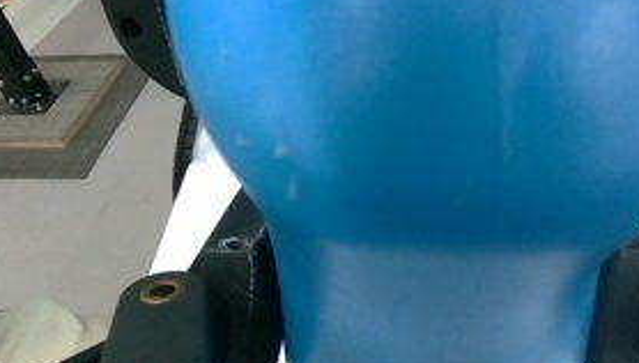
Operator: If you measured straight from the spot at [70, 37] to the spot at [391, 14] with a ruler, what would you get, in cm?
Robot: About 225.2 cm.
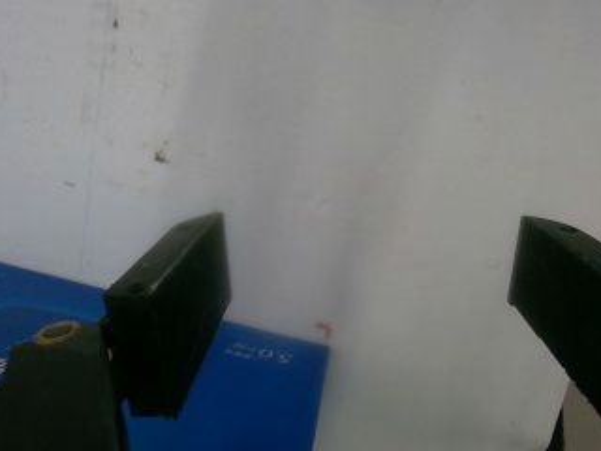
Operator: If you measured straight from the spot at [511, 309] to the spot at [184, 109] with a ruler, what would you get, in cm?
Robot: About 21.3 cm.
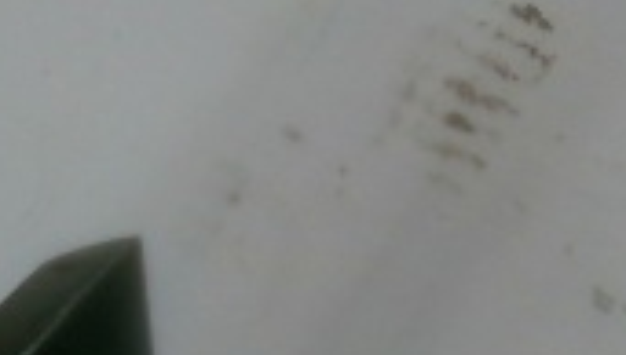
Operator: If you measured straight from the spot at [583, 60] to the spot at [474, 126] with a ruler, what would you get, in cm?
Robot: About 4.4 cm.
